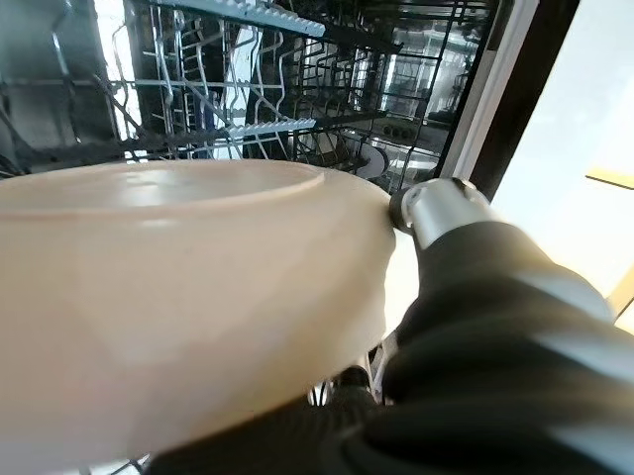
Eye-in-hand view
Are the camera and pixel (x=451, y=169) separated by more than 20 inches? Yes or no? No
